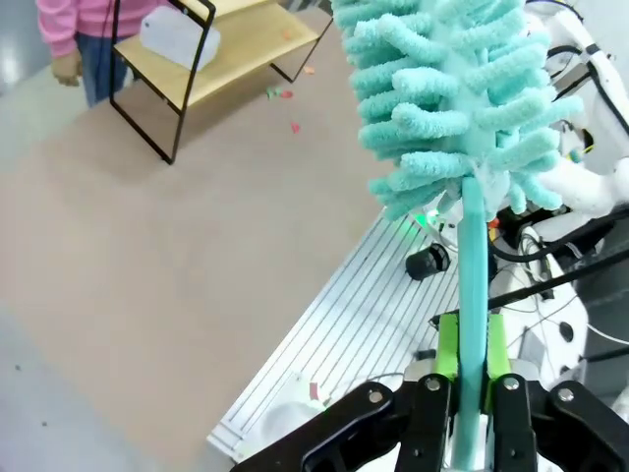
[INFO] range delta point (296, 149) minus point (223, 265): 23.8 centimeters
[INFO] point (437, 402) ↔ point (296, 149) distance: 83.7 centimeters
[INFO] camera-to-point (200, 362) distance: 53.4 centimeters
[INFO] point (38, 259) z distance from camera: 43.0 centimeters
